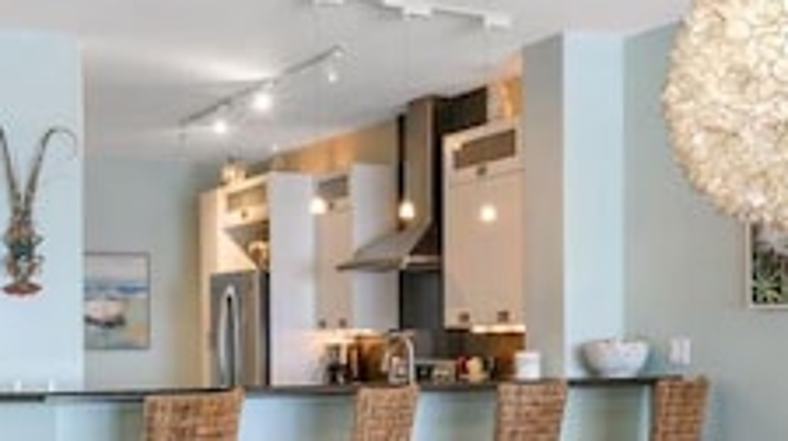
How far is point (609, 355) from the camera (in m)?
5.643
